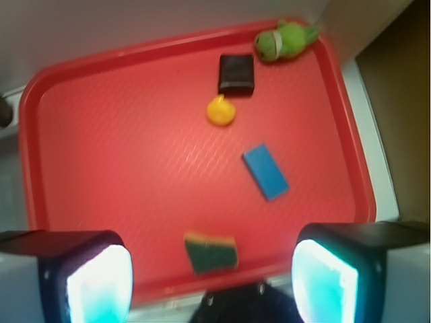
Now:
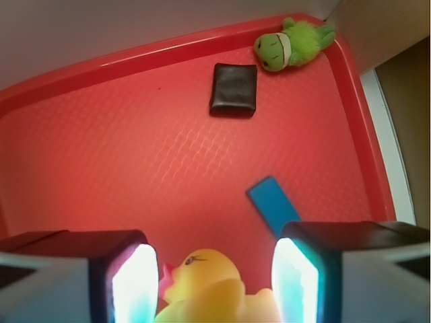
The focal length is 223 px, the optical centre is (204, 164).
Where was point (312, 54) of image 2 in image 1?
[298, 47]
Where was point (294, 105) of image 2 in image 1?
[285, 90]
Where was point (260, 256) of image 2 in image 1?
[250, 211]
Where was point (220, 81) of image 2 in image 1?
[225, 66]
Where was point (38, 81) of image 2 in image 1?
[83, 61]
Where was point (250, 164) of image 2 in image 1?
[246, 134]
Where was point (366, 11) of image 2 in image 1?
[342, 13]
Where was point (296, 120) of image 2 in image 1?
[286, 101]
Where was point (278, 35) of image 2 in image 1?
[272, 32]
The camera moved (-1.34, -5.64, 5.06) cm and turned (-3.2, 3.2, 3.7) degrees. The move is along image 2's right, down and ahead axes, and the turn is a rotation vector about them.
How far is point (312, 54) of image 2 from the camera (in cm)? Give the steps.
In image 1: (298, 47)
Lens distortion: too large to triangulate
Depth ≈ 20.5 cm
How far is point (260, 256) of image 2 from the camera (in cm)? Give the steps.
In image 1: (250, 211)
Lens distortion: small
With the camera's turn undone = (250, 211) rotated by (3.2, -3.2, -3.7) degrees = (239, 195)
Disparity in y = 195 - 256 = -61 px
Pixels from centre = 195 - 164 = 31 px
Depth = (focal length * move down - pixels from centre * move ahead) / disparity = (223 * (-5.64) - 31 * 5.06) / (-61) = (-1257.72 - 156.86) / (-61) = -1414.58 / (-61) = 23.2 cm
